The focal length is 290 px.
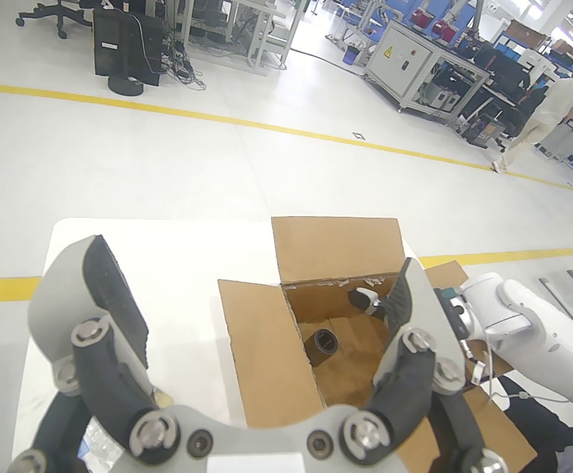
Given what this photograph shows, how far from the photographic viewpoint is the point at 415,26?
4.40m

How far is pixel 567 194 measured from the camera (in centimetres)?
512.3

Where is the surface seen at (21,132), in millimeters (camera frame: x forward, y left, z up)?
(1441, 1469, 585)

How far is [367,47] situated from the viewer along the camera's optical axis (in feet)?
16.48

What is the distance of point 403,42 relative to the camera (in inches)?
163.36

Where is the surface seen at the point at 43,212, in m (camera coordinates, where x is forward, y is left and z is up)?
(1.201, 1.106, 0.109)

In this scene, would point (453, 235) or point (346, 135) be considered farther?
point (346, 135)

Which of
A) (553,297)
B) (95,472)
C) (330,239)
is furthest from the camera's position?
(553,297)

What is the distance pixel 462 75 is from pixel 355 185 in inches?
137.45

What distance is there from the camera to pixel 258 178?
1.98 metres

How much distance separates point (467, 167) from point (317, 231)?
13.489 feet

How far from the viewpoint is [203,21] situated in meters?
3.33

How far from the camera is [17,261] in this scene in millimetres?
1026

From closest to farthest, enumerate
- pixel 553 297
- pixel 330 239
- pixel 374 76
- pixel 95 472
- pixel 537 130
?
pixel 95 472
pixel 330 239
pixel 553 297
pixel 537 130
pixel 374 76

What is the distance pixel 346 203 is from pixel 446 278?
163.1 cm

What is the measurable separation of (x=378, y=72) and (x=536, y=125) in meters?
2.29

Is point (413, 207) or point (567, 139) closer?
point (413, 207)

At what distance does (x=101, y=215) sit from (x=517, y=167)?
5951 millimetres

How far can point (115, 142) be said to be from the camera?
1.67 meters

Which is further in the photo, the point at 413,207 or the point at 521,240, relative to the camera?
the point at 521,240

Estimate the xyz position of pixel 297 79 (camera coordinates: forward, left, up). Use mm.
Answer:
(3562, -133, 1931)

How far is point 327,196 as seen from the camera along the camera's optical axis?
7.086 ft

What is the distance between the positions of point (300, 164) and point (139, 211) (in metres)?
1.31
